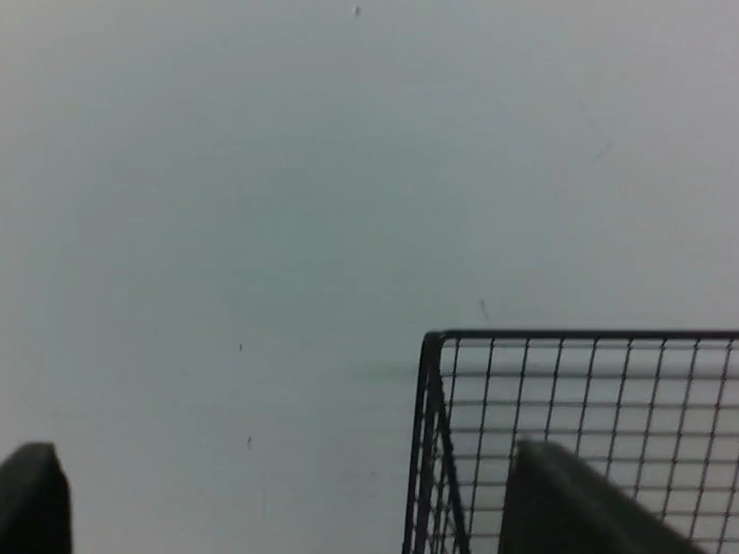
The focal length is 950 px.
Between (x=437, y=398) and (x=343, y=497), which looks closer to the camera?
(x=437, y=398)

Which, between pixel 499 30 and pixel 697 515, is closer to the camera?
pixel 499 30

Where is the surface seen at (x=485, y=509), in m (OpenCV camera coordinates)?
(0.052, 0.106, 0.445)

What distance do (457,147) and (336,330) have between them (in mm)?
92

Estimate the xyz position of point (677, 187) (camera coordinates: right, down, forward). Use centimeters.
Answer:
(12.5, -3.7, 40.7)

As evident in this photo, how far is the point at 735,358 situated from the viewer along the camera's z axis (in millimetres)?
439

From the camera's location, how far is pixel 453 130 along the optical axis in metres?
0.383

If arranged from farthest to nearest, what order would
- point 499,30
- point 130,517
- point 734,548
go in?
point 734,548 > point 130,517 > point 499,30

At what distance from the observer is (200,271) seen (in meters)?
0.388

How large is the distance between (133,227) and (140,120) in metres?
0.044

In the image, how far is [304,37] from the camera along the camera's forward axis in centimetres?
36.1

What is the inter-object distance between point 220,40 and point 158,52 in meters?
0.024

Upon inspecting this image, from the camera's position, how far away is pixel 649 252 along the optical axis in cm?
41.5

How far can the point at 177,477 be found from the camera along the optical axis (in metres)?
0.418

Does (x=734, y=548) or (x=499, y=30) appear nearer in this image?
(x=499, y=30)

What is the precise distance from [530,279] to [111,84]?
0.190 m

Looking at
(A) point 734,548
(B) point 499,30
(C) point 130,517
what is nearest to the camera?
(B) point 499,30

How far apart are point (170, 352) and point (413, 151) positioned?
13.2 cm

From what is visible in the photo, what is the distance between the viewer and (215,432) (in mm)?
413

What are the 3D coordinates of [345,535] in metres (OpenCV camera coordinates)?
(-0.011, 0.119, 0.442)

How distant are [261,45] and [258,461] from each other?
18.1cm

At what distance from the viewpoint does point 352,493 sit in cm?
43.4

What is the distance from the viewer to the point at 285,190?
15.00 inches
